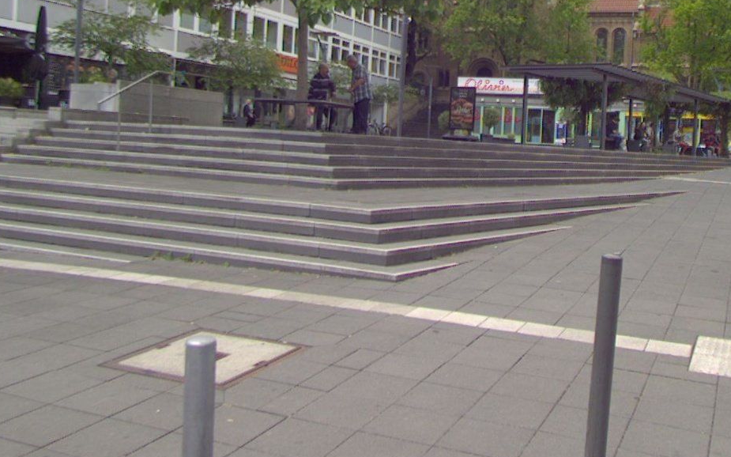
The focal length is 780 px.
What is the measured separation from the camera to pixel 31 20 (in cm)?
3065

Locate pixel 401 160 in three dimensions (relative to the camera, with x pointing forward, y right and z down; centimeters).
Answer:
(1290, 62, -108)

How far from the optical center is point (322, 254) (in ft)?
26.4

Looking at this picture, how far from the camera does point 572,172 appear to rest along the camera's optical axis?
17254mm

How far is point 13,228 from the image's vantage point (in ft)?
31.3

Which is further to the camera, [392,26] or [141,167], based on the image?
[392,26]

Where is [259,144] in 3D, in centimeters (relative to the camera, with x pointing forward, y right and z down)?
(1251, -166, -129)

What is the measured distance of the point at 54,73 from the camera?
105 feet

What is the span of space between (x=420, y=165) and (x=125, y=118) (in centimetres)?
676

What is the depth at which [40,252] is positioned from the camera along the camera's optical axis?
8.79m

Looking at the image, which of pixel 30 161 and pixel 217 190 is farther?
pixel 30 161

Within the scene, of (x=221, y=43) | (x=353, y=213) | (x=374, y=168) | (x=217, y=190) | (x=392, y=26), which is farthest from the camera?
(x=392, y=26)

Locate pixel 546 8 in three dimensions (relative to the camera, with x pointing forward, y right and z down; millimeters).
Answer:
(59800, 14343, -16688)

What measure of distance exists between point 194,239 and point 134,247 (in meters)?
0.64

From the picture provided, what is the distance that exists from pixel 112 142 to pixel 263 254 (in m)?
6.50

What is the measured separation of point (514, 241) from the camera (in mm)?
9136

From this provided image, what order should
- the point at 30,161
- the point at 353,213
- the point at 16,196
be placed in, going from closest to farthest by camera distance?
the point at 353,213, the point at 16,196, the point at 30,161

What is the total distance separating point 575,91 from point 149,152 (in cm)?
1924

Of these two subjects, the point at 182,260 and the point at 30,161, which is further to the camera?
the point at 30,161

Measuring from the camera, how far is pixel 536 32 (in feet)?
193

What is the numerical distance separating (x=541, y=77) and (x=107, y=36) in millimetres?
16582

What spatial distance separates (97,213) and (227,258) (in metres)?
2.33

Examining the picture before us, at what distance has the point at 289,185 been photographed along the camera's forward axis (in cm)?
1075
